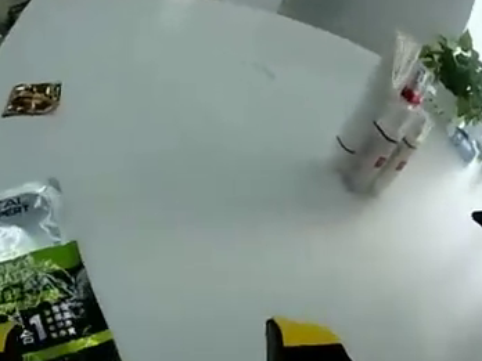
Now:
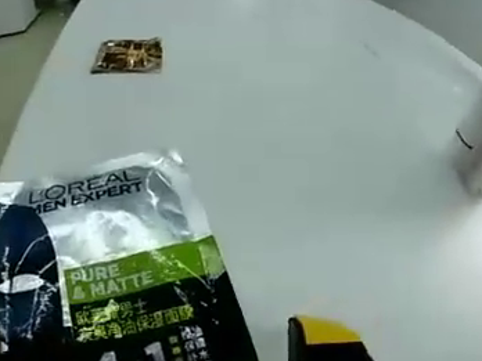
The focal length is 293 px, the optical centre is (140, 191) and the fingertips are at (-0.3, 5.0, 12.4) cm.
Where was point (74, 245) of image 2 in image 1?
out of view
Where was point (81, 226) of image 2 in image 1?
out of view
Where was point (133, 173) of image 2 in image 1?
[24, 198]
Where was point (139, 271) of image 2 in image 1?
[25, 267]
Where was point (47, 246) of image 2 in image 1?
out of view
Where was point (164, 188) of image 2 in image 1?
[43, 209]
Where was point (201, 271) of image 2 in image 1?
[66, 265]
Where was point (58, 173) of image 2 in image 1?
out of view
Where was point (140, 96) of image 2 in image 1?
[39, 133]
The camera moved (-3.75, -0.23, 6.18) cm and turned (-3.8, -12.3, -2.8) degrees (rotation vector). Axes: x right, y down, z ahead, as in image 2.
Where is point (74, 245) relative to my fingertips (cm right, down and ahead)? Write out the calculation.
Same point in image 1: out of view, so can't triangulate
Depth by eye: about 14.0 cm
Right of the camera = (x - centre x) * depth / focal length = (74 - 140) * 14.0 / 293 = -3.2 cm
Down from the camera = (y - centre y) * depth / focal length = (245 - 191) * 14.0 / 293 = 2.6 cm
From the fingertips = (right, down, depth) - fingertips = (-3.2, 2.6, 14.0) - (-0.3, 5.0, 12.4) = (-2.9, -2.4, 1.6) cm
Would closing now pinch that exact spot? no
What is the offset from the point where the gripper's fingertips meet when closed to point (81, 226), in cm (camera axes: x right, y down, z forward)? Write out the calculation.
Same point in image 1: out of view, so can't triangulate
Depth by eye: about 14.7 cm
Right of the camera = (x - centre x) * depth / focal length = (81 - 140) * 14.7 / 293 = -3.0 cm
Down from the camera = (y - centre y) * depth / focal length = (226 - 191) * 14.7 / 293 = 1.8 cm
From the fingertips = (right, down, depth) - fingertips = (-3.0, 1.8, 14.7) - (-0.3, 5.0, 12.4) = (-2.7, -3.2, 2.3) cm
Would closing now pinch that exact spot? no
